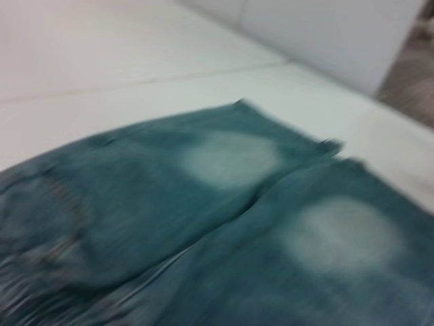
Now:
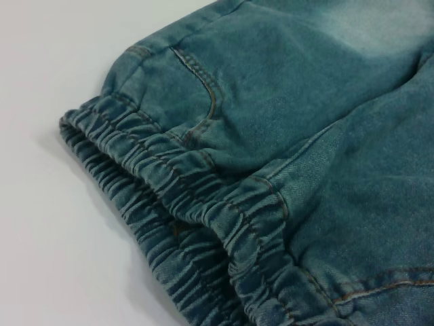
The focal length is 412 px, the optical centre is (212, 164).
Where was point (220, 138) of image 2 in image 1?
[76, 259]
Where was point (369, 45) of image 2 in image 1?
[220, 179]
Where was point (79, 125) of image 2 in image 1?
out of view
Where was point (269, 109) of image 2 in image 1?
[128, 232]
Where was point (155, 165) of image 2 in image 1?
[4, 287]
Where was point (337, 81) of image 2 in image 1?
[191, 208]
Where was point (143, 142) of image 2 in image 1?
out of view
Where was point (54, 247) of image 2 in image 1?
out of view
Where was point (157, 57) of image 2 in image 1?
[25, 183]
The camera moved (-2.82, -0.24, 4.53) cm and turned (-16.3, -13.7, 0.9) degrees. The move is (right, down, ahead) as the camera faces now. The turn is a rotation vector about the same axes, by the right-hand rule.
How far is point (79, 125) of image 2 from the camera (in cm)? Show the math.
Same point in image 1: out of view, so can't triangulate
Depth ≈ 26.9 cm
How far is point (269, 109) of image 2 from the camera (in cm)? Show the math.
Same point in image 1: (128, 232)
Lens distortion: small
Without the rotation = (128, 232) rotated by (16.3, 13.7, -0.9) degrees = (229, 114)
Shift in x = 229 - 269 = -40 px
Pixels from centre = 229 - 212 = 17 px
Depth = (focal length × move right - pixels from centre × move ahead) / shift = (412 × (-2.82) - 17 × 4.53) / (-40) = (-1161.84 - 77.01) / (-40) = -1238.85 / (-40) = 31.0 cm
